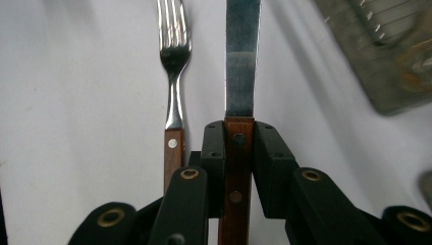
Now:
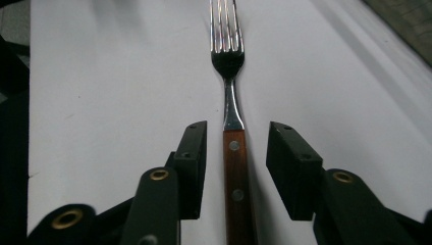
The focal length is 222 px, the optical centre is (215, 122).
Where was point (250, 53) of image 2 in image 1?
[196, 48]
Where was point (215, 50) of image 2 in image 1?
[163, 46]
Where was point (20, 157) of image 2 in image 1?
out of view
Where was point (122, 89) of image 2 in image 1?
[76, 83]
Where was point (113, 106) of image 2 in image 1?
[69, 100]
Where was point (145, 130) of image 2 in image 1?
[99, 124]
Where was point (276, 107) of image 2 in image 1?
[215, 105]
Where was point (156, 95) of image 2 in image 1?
[108, 90]
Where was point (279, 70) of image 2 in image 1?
[221, 68]
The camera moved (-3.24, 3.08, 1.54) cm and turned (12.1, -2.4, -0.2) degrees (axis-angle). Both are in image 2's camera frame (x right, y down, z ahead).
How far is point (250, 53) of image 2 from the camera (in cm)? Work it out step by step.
In image 1: (196, 48)
Lens distortion: small
Without the rotation = (196, 48) rotated by (-12.1, 2.4, 0.2) degrees = (206, 97)
Disparity in x = 206 − 250 = -44 px
Pixels from centre = 206 − 215 = -9 px
Depth = (focal length × move right − pixels from centre × move ahead) / disparity = (222 × (-3.24) − (-9) × 1.54) / (-44) = (-719.28 − (-13.86)) / (-44) = -705.42 / (-44) = 16.0 cm
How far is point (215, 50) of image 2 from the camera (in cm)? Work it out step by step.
In image 1: (163, 46)
Lens distortion: small
Without the rotation = (163, 46) rotated by (-12.1, 2.4, 0.2) degrees = (175, 96)
Disparity in y = 96 − 50 = 46 px
Pixels from centre = 96 − 122 = -26 px
Depth = (focal length × move down − pixels from centre × move ahead) / disparity = (222 × 3.08 − (-26) × 1.54) / 46 = (683.76 − (-40.04)) / 46 = 723.8 / 46 = 15.7 cm
